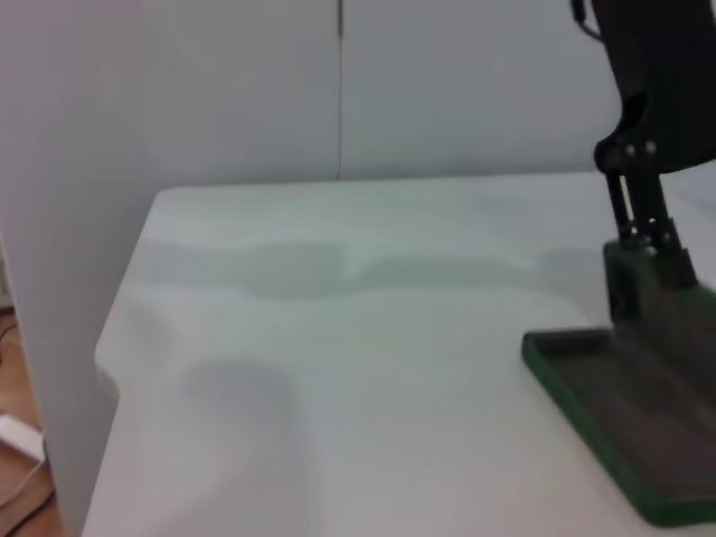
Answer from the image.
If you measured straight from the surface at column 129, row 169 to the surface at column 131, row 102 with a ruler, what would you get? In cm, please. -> 7.6
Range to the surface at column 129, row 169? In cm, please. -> 77.0
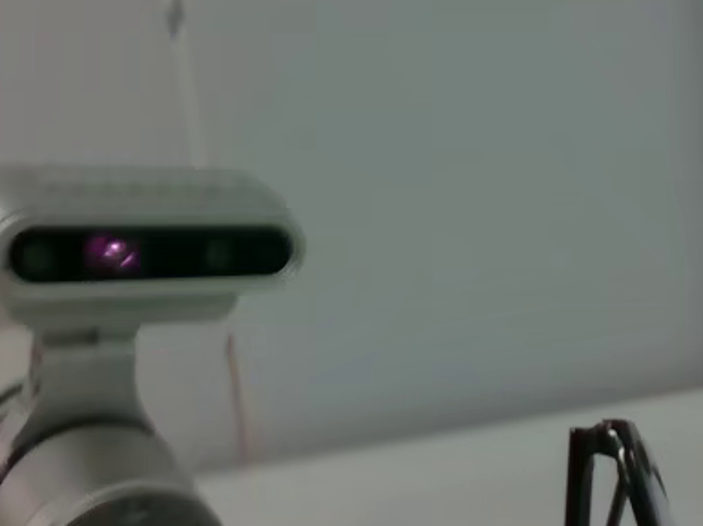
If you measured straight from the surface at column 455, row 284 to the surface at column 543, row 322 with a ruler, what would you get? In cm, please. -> 8.3
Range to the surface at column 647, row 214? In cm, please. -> 88.6
